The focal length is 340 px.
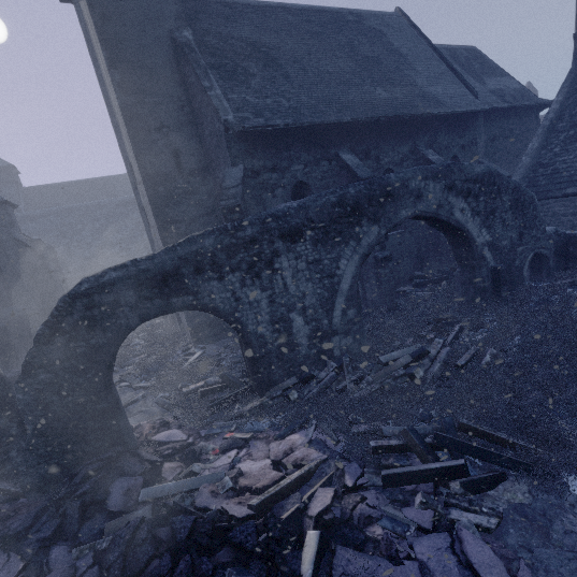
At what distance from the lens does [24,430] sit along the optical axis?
7.45 metres

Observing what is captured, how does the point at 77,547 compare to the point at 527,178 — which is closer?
the point at 77,547

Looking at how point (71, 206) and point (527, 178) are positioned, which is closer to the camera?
point (527, 178)

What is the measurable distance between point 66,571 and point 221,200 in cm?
898

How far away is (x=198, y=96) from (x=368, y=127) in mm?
6417

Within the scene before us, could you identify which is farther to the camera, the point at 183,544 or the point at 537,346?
the point at 537,346

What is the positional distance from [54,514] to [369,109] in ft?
49.7

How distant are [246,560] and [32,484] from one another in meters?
5.06

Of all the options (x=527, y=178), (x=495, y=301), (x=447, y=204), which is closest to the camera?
(x=447, y=204)

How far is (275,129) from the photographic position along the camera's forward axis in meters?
11.9

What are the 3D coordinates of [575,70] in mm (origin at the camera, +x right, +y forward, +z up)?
(13948, 16699, 10557)

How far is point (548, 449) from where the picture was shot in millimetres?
5151

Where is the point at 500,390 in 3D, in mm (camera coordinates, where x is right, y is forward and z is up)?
(4121, 6465, -1991)

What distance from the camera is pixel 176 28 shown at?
41.3ft

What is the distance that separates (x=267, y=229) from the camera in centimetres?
784

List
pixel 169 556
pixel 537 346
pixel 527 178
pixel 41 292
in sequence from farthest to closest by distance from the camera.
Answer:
pixel 41 292 > pixel 527 178 > pixel 537 346 > pixel 169 556

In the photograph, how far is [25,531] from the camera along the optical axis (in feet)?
18.1

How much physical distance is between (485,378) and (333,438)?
3407mm

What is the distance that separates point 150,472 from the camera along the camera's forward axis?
667cm

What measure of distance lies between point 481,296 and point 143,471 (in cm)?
1063

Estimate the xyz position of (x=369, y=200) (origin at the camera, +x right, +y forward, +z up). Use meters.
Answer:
(2.07, 8.81, 2.23)

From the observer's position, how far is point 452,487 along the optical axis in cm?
477

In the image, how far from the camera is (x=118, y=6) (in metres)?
11.7
